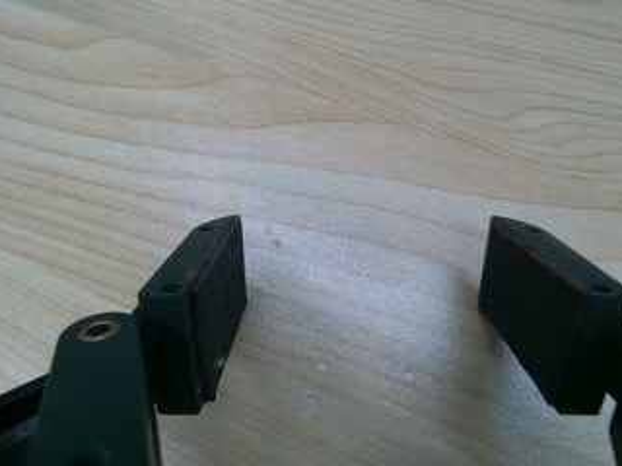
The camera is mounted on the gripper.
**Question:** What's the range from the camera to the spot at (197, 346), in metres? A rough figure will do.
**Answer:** 0.07m

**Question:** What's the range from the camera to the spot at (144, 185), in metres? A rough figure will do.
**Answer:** 0.13m

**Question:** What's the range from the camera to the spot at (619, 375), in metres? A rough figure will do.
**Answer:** 0.06m

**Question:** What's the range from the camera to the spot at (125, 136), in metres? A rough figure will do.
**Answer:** 0.14m

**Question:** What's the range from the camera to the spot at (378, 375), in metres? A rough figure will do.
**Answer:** 0.10m

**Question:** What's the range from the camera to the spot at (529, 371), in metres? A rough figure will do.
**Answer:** 0.08m

